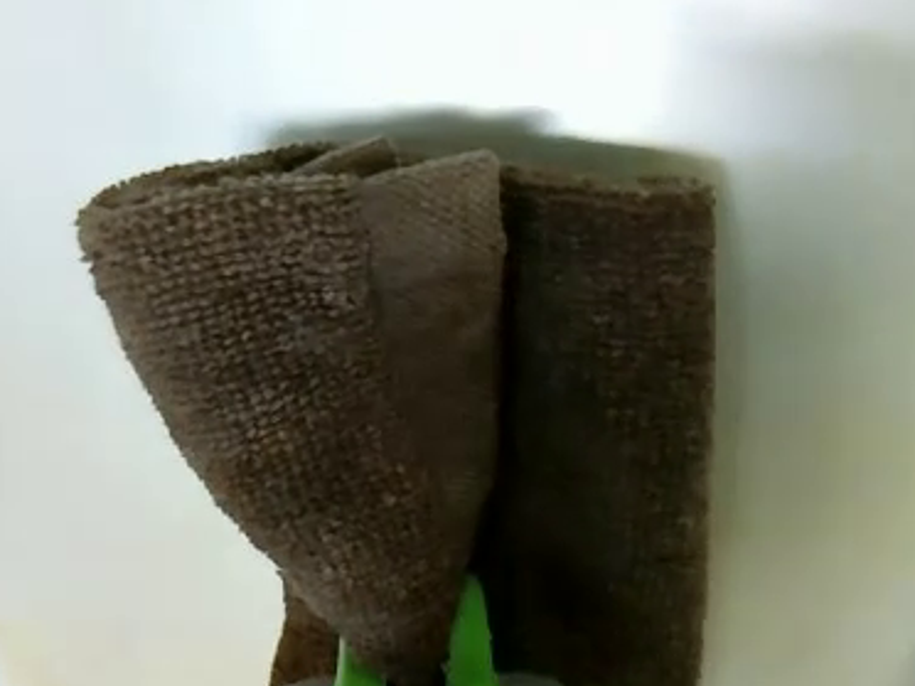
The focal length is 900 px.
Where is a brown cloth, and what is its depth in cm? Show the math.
Pixel: (416, 367)
Edge pixels: (383, 670), (400, 159)
Apparent span = √((400 - 383)² + (670 - 159)²) = 511 px
True span ≈ 6.4 cm
Depth = focal length × true span / apparent span = 900 × 6.4 / 511 = 11.3 cm
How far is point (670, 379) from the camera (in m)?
0.12
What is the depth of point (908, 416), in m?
0.12
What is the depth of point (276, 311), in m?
0.10
